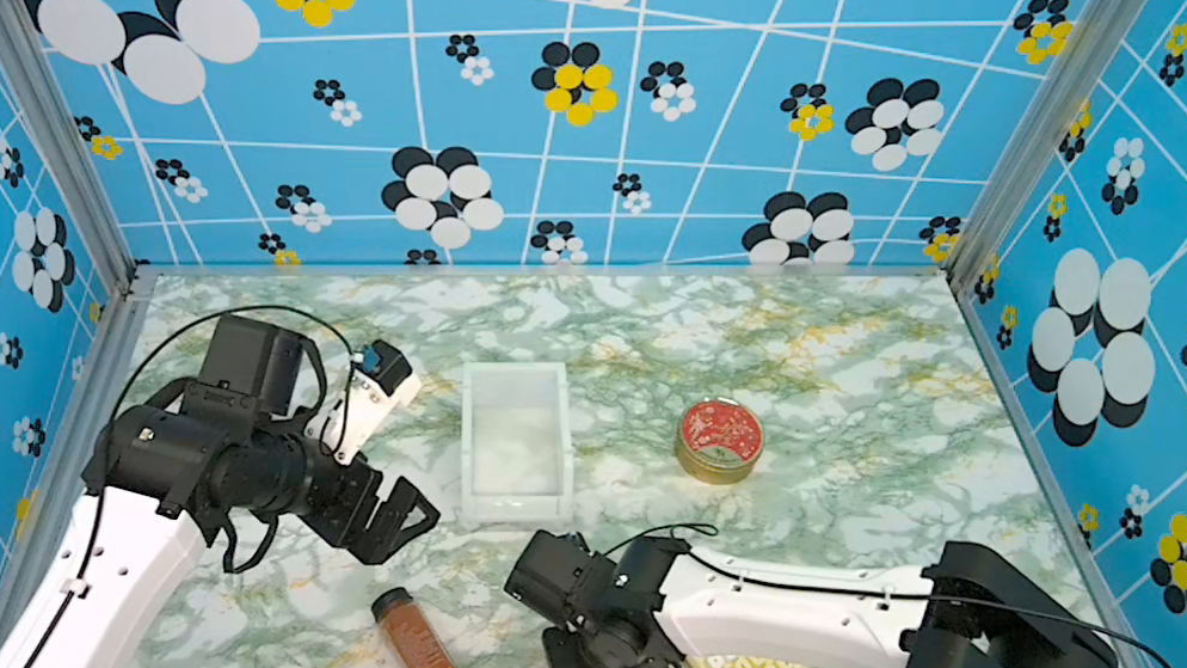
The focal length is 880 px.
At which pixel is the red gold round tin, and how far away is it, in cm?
(718, 441), 100.4 cm
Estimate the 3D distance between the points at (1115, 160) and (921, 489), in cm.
41.6
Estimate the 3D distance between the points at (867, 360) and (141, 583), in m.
0.948
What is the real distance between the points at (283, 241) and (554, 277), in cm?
38.5
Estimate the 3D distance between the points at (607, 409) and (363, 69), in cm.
50.0
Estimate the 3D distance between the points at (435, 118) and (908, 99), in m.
0.573
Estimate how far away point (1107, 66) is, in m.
0.976
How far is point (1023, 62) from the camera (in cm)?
101.3
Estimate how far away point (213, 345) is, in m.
0.573
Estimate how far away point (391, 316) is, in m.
1.176
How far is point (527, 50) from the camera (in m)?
1.014
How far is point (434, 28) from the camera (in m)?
0.996
